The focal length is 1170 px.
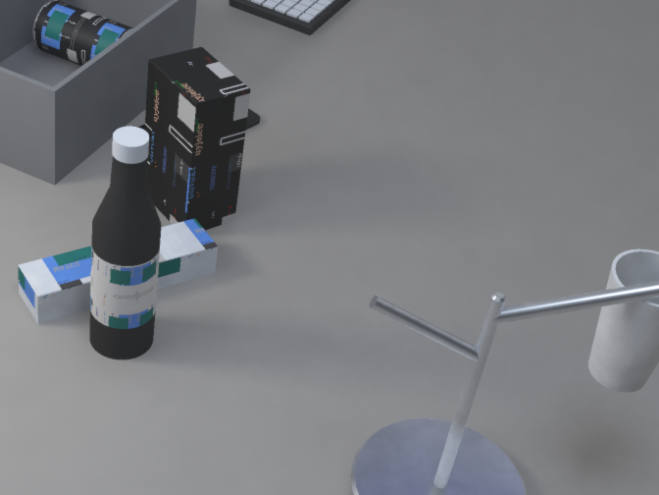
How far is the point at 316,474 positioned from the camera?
1.023m

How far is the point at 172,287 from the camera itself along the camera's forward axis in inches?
46.59

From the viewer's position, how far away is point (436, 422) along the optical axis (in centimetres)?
107.3

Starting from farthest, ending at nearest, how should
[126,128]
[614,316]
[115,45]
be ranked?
[115,45] > [126,128] > [614,316]

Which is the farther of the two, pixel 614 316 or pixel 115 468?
pixel 115 468

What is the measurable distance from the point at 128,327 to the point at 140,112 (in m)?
0.419

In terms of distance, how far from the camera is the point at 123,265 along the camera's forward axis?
40.27 inches

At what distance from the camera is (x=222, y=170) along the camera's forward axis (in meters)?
1.220

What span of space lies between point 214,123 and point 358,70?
0.441 m

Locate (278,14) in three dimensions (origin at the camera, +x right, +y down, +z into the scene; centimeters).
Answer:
(-7.1, -32.3, 162.8)

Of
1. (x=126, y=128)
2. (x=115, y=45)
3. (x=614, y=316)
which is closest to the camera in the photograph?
(x=614, y=316)

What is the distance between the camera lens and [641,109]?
1.599m

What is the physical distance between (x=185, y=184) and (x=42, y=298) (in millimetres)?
198

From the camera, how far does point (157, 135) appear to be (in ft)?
4.020

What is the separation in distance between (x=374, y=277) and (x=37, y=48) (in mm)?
562

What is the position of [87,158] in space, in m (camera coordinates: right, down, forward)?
(-0.274, -0.100, 1.330)

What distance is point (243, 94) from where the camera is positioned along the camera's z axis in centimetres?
117.4

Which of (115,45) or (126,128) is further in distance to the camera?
(115,45)

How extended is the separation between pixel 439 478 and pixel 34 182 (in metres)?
0.567

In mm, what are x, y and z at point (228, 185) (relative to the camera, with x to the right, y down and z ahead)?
(-106, -66, 1240)

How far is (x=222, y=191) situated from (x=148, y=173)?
89 millimetres

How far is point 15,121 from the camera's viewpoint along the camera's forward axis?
125.6 centimetres
